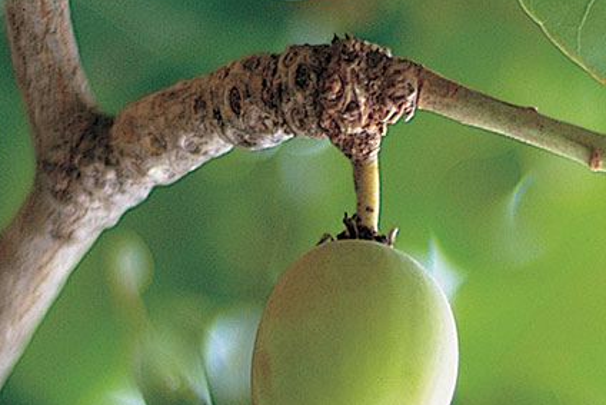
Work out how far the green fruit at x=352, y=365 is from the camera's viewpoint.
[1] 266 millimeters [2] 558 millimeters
1

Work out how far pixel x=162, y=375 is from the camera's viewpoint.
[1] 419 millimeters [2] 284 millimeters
1

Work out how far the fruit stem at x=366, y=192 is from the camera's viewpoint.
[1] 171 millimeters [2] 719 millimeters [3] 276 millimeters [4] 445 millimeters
3

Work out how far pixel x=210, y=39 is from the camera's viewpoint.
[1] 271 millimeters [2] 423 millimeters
2

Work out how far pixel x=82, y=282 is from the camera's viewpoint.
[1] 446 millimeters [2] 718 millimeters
1

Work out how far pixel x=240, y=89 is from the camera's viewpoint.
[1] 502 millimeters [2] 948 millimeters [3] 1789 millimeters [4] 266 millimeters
4

